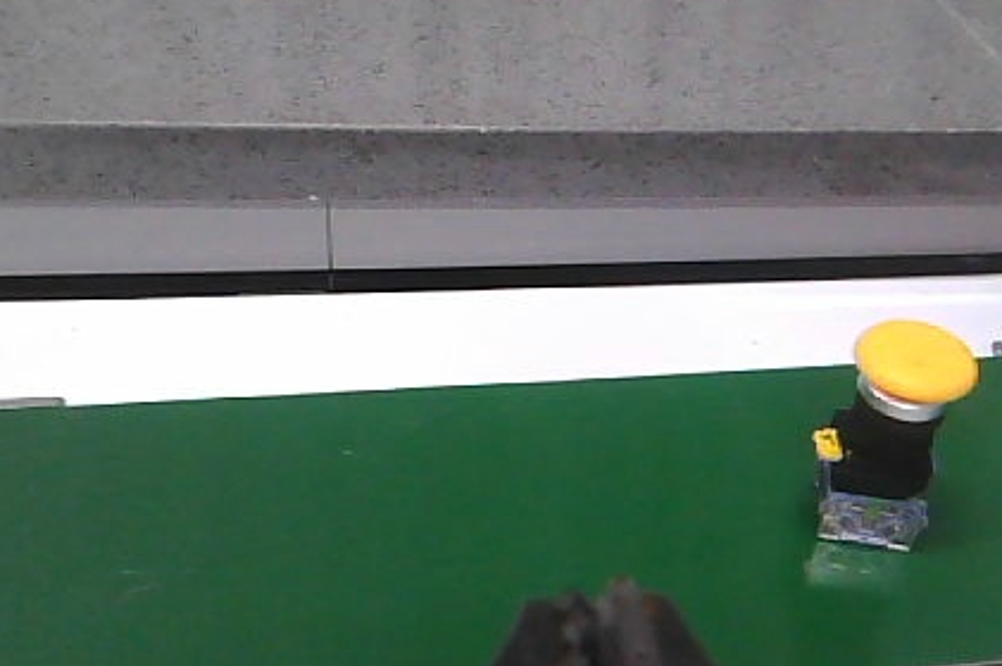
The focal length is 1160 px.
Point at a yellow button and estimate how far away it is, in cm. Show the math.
Pixel: (915, 362)
Edge pixels: (858, 362), (977, 362)
Span in pixels = 977 - 858 = 119 px
True span ~ 3.7 cm
Depth = focal length * true span / span in pixels = 1160 * 3.7 / 119 = 36.1 cm
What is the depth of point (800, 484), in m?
0.422
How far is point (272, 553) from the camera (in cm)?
37.5
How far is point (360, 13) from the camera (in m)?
0.632
